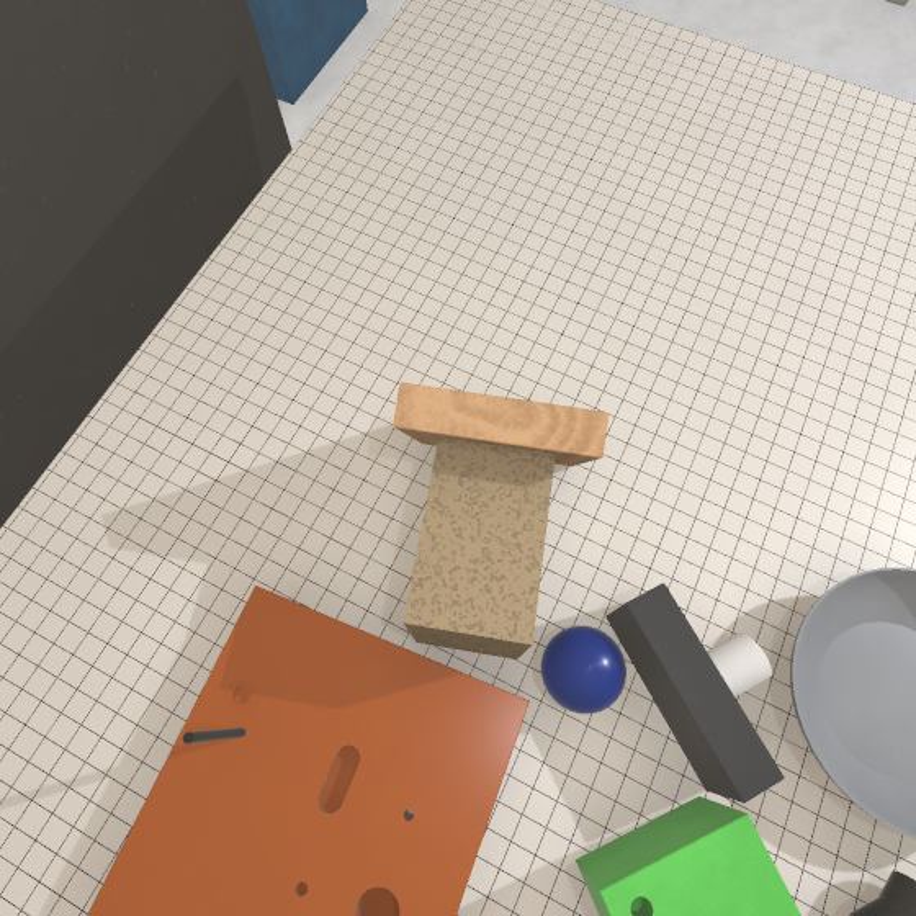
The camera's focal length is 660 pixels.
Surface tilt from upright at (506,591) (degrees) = 90
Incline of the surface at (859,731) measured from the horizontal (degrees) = 0
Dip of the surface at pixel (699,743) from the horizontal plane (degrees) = 89
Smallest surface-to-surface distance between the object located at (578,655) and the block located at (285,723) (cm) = 1
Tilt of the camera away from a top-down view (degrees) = 21
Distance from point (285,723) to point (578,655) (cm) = 15
